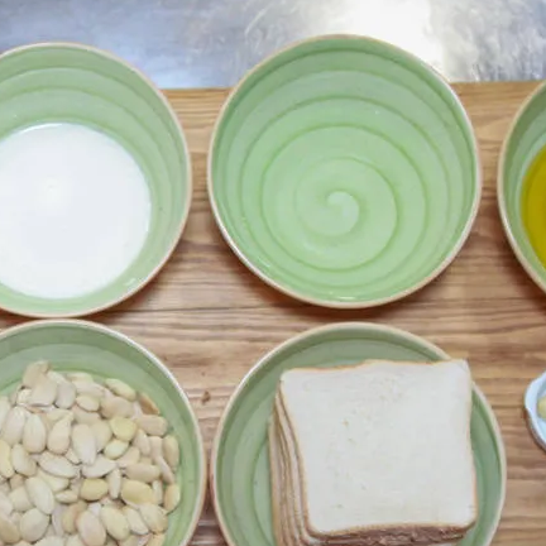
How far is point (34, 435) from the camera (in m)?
0.594
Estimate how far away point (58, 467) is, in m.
0.590
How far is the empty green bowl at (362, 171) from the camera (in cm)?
65.5
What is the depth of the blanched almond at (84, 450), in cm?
59.2
